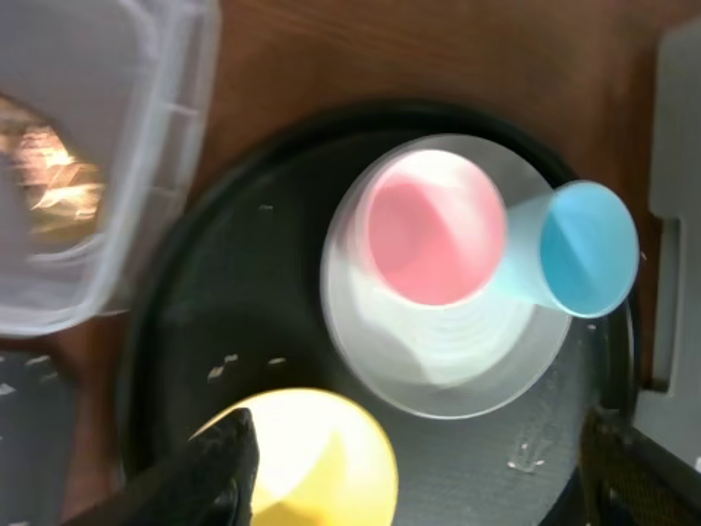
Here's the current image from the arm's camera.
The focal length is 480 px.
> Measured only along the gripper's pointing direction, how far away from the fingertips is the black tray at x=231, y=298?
Approx. 16.8 centimetres.
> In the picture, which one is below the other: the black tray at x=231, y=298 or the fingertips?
In the picture, the fingertips are below the black tray at x=231, y=298.
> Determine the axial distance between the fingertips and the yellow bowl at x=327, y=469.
13.8 centimetres along the approach axis.
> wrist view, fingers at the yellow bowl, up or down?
Direction: down.
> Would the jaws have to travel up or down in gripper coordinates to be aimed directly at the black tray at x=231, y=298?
Go down.
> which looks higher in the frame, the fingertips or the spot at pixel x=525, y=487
In the frame, the fingertips appear higher than the spot at pixel x=525, y=487.
